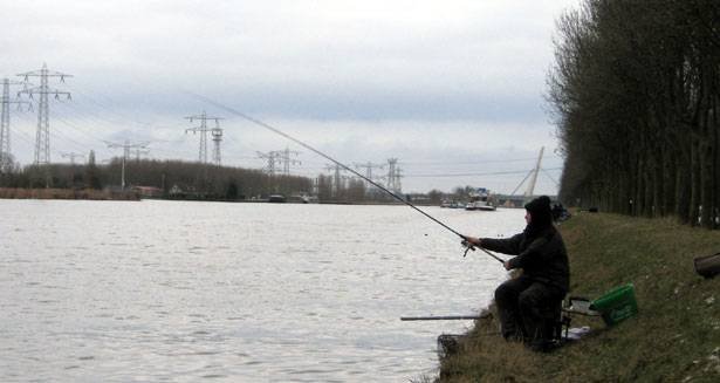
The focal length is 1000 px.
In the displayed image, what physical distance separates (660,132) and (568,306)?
1101 inches

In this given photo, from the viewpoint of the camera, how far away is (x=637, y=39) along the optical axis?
31797 millimetres

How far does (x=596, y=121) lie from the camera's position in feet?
154

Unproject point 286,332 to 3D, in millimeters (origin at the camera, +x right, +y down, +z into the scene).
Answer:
(-1554, 2959, 21094)

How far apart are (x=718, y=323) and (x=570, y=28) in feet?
118

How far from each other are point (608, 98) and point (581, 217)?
74.5 feet

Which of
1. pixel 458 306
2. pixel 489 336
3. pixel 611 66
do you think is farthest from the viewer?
pixel 611 66

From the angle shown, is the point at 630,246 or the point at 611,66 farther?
the point at 611,66

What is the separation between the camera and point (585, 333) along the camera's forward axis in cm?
1395

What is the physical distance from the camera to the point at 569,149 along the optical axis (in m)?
76.4

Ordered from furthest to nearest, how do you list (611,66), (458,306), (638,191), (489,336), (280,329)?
(638,191), (611,66), (458,306), (280,329), (489,336)

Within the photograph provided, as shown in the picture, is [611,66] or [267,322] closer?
[267,322]

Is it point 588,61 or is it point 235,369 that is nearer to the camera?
point 235,369

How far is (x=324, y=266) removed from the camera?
3950cm

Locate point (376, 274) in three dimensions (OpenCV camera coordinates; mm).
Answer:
(588, 2980, 35906)

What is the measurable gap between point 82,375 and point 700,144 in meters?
21.9

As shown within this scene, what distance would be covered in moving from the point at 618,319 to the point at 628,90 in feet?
83.4

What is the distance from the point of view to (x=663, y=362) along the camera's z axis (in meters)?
10.6

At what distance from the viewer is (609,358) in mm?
12070

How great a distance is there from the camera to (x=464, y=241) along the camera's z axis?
14.7m

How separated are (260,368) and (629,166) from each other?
43248 millimetres

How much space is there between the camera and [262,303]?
86.1 ft

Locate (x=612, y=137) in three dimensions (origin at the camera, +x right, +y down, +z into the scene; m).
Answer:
(13.38, -2.85, 52.97)
